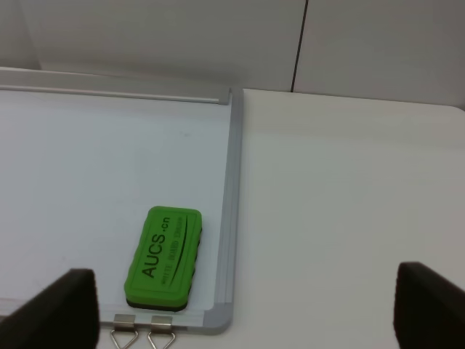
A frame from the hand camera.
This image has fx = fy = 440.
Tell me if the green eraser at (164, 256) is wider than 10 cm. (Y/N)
N
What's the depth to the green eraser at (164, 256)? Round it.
42 cm
